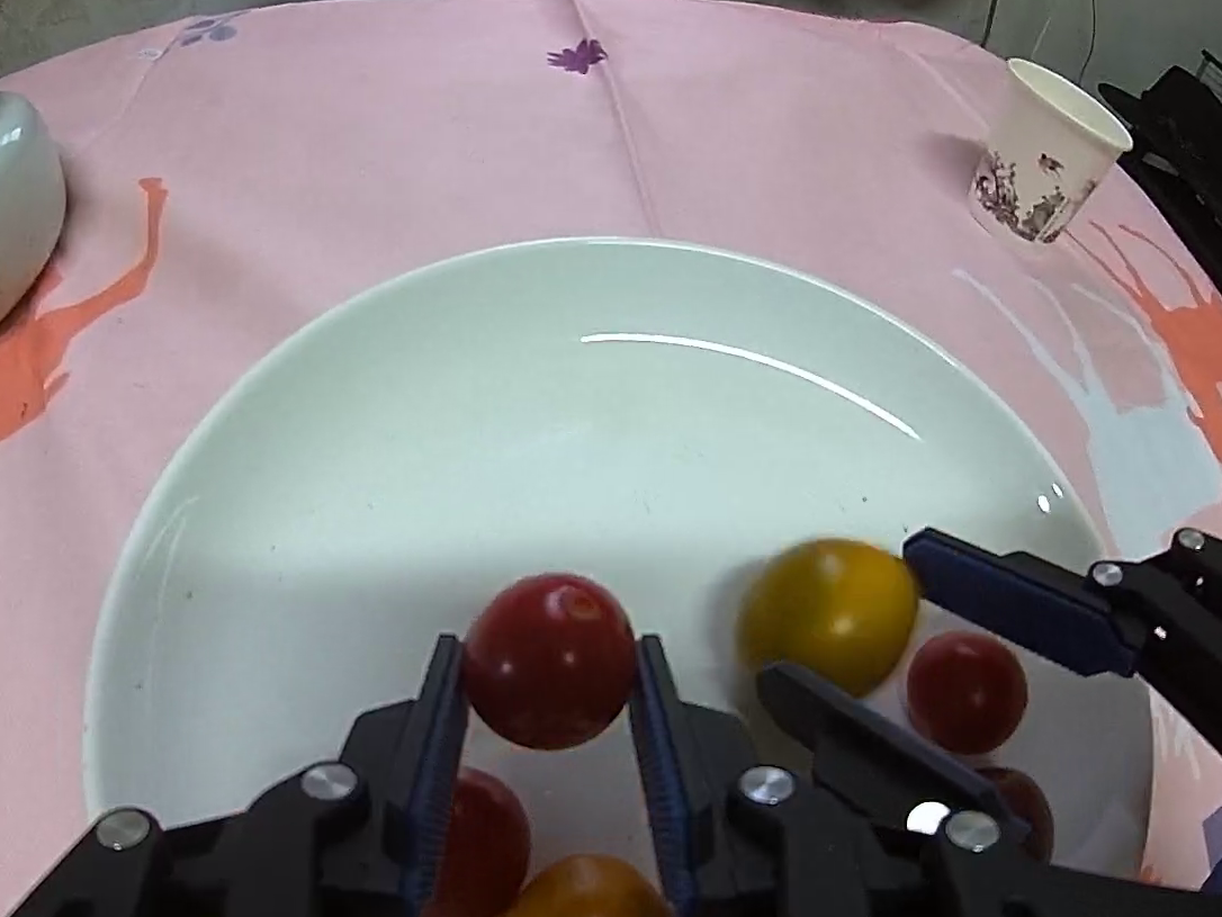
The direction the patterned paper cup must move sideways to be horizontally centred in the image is left.
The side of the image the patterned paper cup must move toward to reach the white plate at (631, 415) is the left.
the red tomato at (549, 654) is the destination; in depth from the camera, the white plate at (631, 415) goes closer
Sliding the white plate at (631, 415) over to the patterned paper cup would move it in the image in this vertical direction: up.
